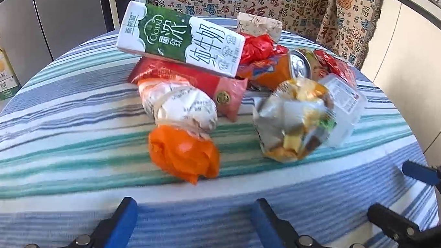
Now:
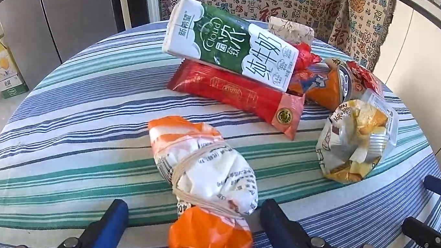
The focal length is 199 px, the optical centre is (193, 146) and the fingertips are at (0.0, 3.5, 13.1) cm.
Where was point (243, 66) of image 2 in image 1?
[186, 55]
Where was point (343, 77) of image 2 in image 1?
[298, 61]
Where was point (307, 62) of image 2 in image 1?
[265, 52]
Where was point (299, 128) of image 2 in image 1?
[242, 111]
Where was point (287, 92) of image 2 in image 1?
[233, 77]
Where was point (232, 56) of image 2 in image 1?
[175, 47]
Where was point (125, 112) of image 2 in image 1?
[88, 104]
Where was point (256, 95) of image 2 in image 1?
[195, 80]
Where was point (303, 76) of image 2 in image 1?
[259, 64]
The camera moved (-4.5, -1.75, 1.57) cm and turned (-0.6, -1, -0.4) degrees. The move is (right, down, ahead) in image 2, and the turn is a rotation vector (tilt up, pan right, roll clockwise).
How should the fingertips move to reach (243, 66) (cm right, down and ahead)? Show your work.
Same point in image 1: (186, 55)
Lens distortion: too large to triangulate
Estimated depth ≈ 15.1 cm
Right of the camera ≈ 4.1 cm
Down from the camera ≈ -6.7 cm
Offset = (right, down, depth) − fingertips = (4.1, -6.7, 15.1) − (0.0, 3.5, 13.1) = (4.1, -10.2, 2.0) cm
Between the fingers? no
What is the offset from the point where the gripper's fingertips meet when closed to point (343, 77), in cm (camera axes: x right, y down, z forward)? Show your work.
Same point in image 1: (298, 61)
Lens distortion: too large to triangulate
Estimated depth ≈ 15.4 cm
Right of the camera ≈ 15.7 cm
Down from the camera ≈ -7.3 cm
Offset = (right, down, depth) − fingertips = (15.7, -7.3, 15.4) − (0.0, 3.5, 13.1) = (15.7, -10.8, 2.3) cm
Between the fingers? no
